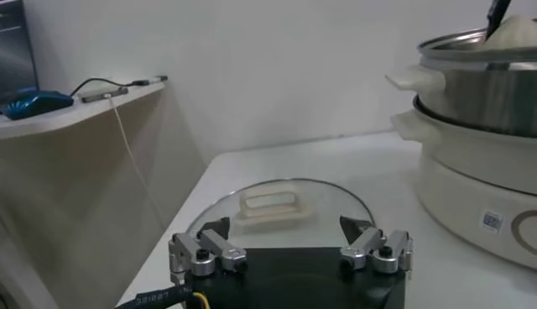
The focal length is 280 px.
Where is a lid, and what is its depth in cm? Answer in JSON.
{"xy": [284, 212], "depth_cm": 39.2}
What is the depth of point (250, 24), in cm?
62.3
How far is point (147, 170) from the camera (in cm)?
80.6
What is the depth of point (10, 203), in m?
0.914
